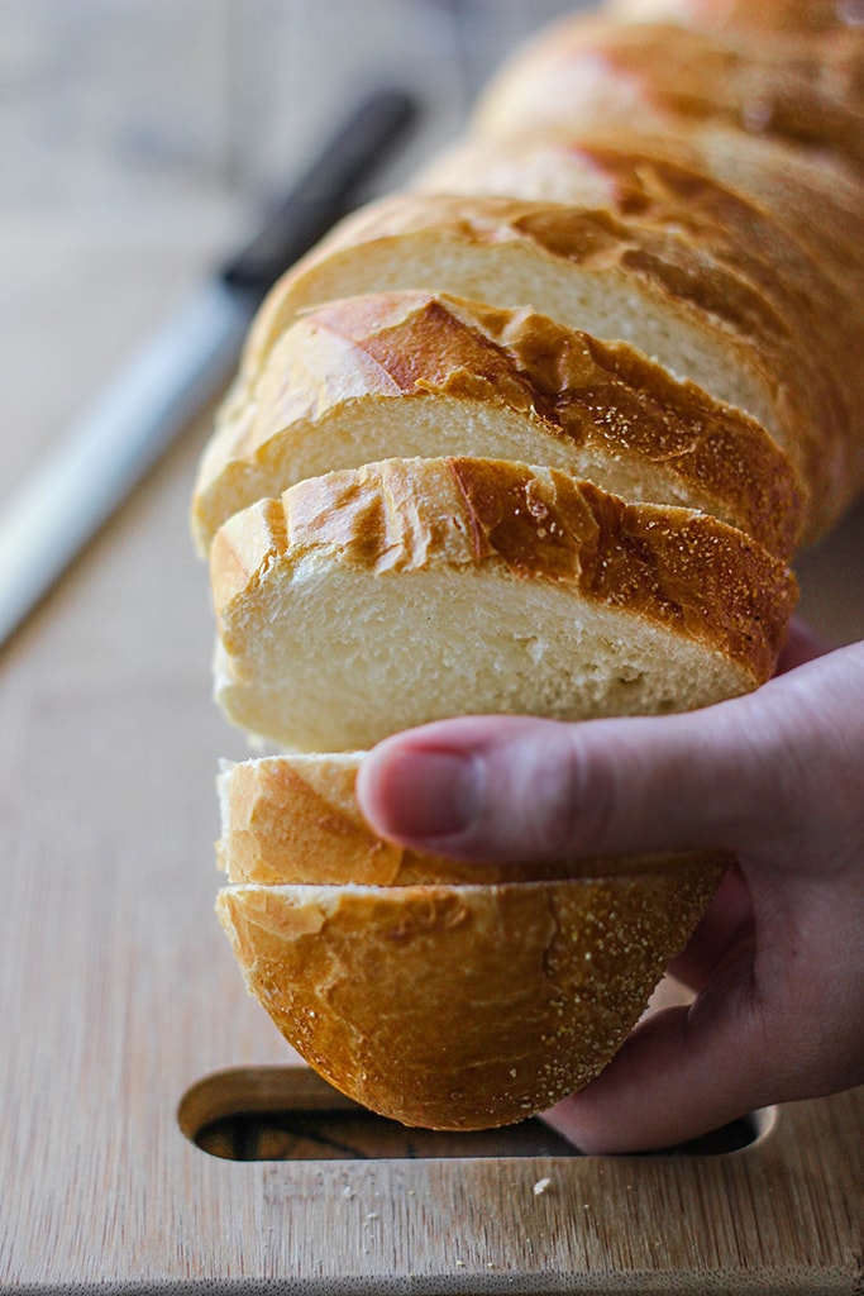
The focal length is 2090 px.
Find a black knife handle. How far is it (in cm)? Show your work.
Position in the image: (321, 191)
Edge pixels: (238, 289), (407, 95)
Size in pixels = sqrt((407 - 238)^2 + (289 - 95)^2) = 257 px
Physical size ≈ 6.6 cm
Depth = focal length * physical size / size in pixels = 2090 * 6.6 / 257 = 53.7 cm
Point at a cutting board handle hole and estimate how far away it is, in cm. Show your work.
Position in the image: (364, 1134)
Edge pixels: (177, 1114), (758, 1139)
Size in pixels = sqrt((758 - 177)^2 + (1139 - 1114)^2) = 582 px
Physical size ≈ 9.8 cm
Depth = focal length * physical size / size in pixels = 2090 * 9.8 / 582 = 35.2 cm
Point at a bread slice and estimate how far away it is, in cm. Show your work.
Position in the image: (488, 413)
Edge pixels: (256, 391), (773, 443)
Size in pixels = sqrt((773 - 256)^2 + (443 - 391)^2) = 520 px
Physical size ≈ 8.3 cm
Depth = focal length * physical size / size in pixels = 2090 * 8.3 / 520 = 33.4 cm
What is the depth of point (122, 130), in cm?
67.9
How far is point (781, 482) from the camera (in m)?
0.348
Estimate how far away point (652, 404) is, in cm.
33.3
